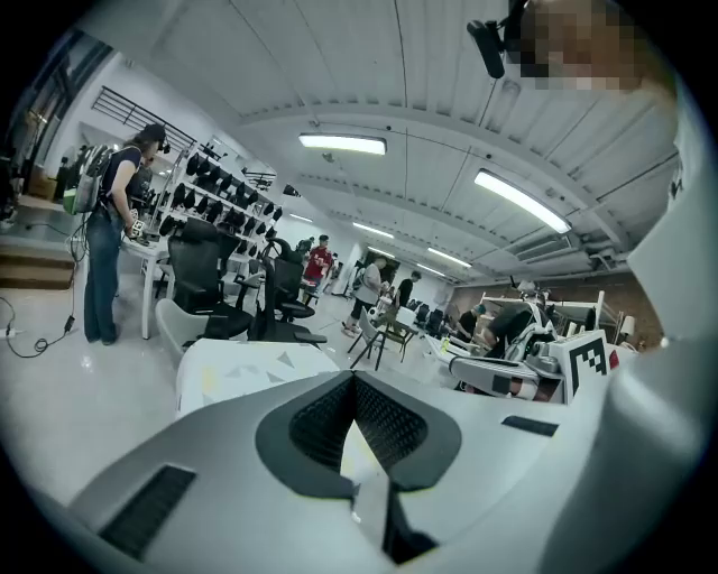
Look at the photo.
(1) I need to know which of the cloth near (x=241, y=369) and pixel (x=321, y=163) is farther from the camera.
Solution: pixel (x=321, y=163)
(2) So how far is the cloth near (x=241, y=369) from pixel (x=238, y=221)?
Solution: 2.76 m
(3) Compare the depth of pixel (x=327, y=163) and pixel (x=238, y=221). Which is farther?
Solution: pixel (x=327, y=163)
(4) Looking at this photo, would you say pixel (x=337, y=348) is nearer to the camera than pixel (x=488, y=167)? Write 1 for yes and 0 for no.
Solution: 0
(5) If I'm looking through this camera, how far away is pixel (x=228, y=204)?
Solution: 2.05 m
